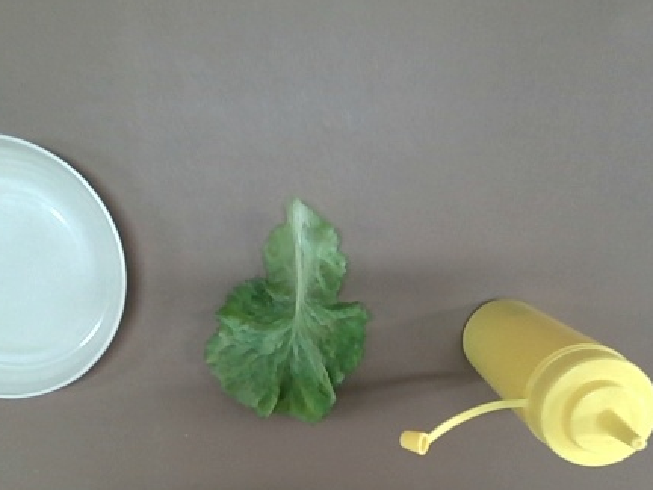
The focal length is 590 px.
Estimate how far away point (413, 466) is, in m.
0.49
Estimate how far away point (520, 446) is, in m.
0.48
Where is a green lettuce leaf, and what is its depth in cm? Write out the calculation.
Position in the image: (287, 344)
Opposite edges: (245, 403), (343, 256)
Apparent span = sqrt((343 - 245)**2 + (403 - 256)**2) = 177 px
True span ~ 13.7 cm
Distance from the camera = focal length * true span / apparent span = 590 * 13.7 / 177 = 45.7 cm
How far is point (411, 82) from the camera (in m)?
0.42
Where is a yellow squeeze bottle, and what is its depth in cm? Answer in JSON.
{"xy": [581, 396], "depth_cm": 29.6}
